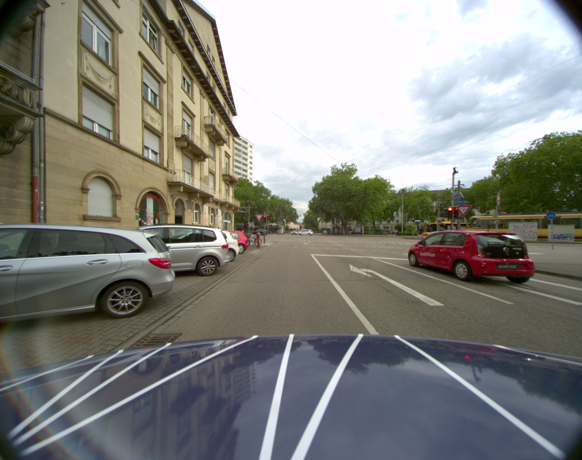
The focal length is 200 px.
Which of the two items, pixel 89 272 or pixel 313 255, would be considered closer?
pixel 89 272

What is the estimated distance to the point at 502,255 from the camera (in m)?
5.32

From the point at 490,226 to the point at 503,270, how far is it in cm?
3228

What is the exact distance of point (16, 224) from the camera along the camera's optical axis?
6.53 metres

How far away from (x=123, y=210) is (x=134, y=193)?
4.08 feet

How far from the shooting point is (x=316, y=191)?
232 ft

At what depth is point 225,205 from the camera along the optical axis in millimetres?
24560

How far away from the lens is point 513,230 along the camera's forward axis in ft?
74.7

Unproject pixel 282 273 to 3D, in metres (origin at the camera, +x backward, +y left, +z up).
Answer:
(-7.89, 0.37, -1.58)

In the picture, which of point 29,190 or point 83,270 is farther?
point 29,190

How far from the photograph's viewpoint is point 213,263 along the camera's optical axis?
687cm

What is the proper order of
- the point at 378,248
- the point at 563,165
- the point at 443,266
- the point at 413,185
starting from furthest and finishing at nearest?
1. the point at 413,185
2. the point at 563,165
3. the point at 378,248
4. the point at 443,266

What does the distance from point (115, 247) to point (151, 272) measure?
70 centimetres

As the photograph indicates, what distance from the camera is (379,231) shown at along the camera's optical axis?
6947 centimetres

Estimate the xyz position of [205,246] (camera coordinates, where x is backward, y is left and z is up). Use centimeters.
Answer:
(-655, 278, -47)

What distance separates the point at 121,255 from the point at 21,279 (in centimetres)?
110

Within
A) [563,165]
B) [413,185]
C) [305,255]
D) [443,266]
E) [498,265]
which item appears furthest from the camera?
[413,185]

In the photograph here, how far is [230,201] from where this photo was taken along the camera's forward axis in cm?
2545

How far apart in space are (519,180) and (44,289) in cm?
7093

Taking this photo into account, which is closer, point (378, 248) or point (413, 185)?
point (378, 248)

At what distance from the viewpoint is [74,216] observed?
326 inches

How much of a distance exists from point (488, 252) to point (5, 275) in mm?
9387

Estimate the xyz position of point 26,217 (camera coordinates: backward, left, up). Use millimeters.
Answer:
(-6765, 8787, 504)
